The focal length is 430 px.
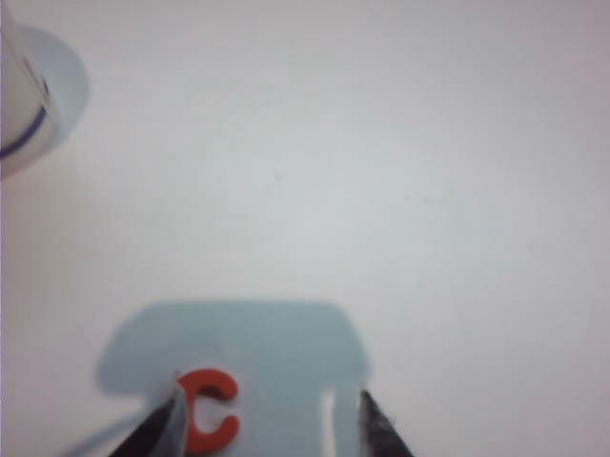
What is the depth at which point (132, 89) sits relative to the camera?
179 mm

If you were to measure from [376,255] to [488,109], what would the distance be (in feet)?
0.30

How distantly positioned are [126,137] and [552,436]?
0.18m

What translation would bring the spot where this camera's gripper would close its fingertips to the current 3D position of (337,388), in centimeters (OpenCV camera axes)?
(1.8, 1.5, 4.4)

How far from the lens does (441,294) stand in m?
0.16

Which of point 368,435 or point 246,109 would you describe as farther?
point 246,109

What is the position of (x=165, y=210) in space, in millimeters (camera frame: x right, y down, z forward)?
(-53, -6, 158)

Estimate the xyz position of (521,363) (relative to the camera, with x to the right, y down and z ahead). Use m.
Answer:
(0.073, 0.047, 0.150)

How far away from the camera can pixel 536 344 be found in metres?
0.15

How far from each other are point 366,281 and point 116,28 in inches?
6.06

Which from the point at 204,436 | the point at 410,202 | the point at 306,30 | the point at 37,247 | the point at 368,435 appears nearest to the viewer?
the point at 368,435

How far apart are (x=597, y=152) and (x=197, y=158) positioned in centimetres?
17.0

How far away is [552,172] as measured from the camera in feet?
0.60

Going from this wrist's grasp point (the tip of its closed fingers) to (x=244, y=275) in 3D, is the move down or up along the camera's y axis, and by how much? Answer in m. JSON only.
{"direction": "up", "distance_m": 0.020}

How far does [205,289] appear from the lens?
148 mm

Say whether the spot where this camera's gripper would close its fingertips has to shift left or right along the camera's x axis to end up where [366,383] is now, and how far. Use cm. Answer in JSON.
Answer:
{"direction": "right", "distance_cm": 2.7}

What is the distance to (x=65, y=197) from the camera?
157 millimetres

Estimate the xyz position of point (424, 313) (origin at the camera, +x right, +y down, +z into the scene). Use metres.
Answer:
(0.040, 0.031, 0.153)

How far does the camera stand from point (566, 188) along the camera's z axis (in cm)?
18.1

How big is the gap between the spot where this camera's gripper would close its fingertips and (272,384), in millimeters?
44

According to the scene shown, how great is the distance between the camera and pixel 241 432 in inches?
5.17

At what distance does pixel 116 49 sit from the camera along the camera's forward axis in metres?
0.19

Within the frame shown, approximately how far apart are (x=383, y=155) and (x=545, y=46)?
0.11 metres

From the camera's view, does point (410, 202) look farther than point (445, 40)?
No

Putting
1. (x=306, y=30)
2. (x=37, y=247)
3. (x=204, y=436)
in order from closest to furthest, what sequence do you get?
(x=204, y=436), (x=37, y=247), (x=306, y=30)

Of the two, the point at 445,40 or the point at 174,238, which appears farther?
the point at 445,40

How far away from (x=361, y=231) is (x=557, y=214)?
8.1 cm
